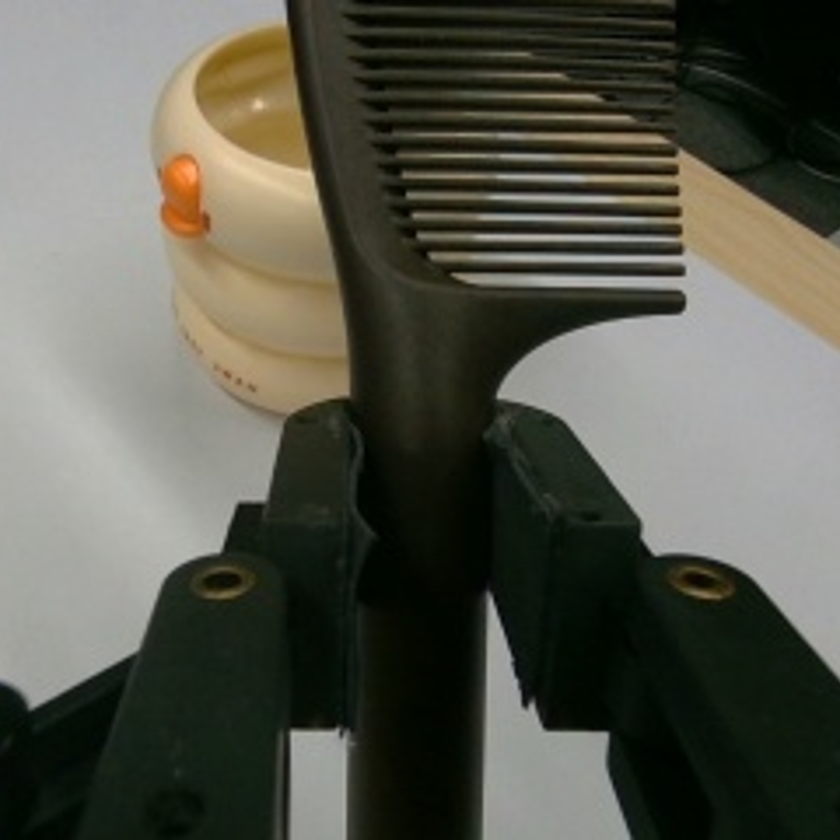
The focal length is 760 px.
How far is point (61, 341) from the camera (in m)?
0.282
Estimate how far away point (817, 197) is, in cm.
147.1
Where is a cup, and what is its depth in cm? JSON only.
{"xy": [253, 229], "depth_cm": 19.8}
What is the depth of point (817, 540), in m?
0.256
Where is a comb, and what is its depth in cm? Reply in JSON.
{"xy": [491, 194], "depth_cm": 9.5}
